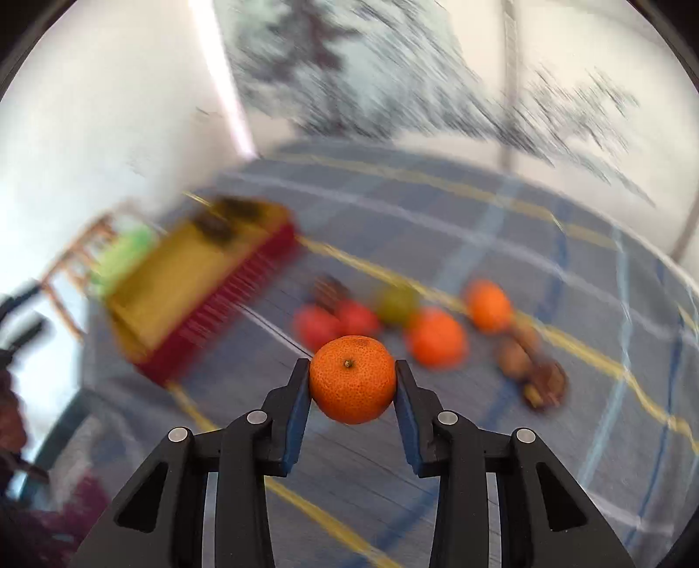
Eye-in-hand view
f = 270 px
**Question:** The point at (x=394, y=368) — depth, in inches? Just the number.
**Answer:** 4.4

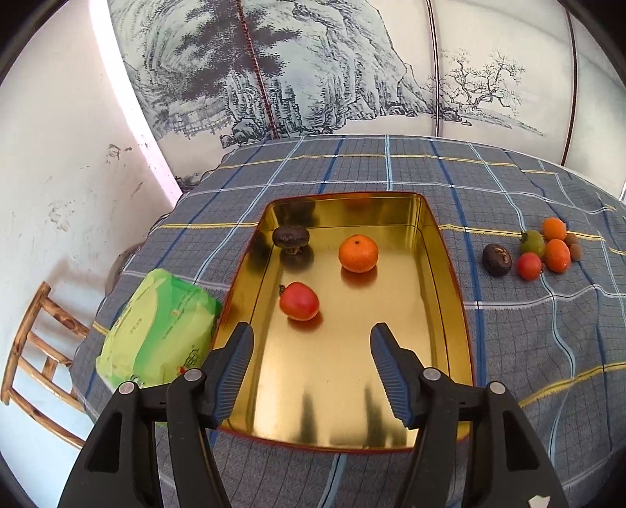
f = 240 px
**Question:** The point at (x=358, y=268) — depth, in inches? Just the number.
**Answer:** 8.9

